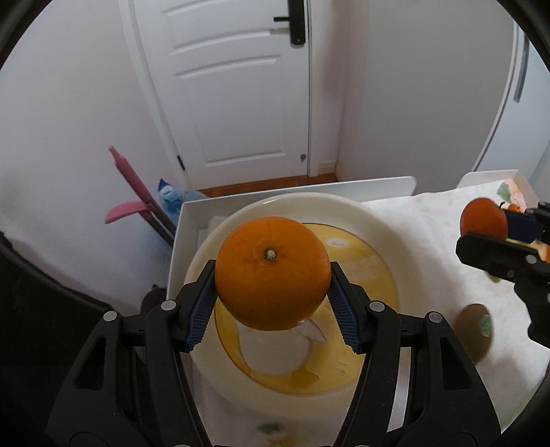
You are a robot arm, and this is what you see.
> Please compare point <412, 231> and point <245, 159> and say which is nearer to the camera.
point <412, 231>
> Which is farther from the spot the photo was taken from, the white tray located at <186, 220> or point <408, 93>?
point <408, 93>
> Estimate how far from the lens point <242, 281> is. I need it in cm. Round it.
~8 centimetres
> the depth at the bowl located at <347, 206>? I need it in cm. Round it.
~20 centimetres
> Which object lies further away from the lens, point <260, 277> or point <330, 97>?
point <330, 97>
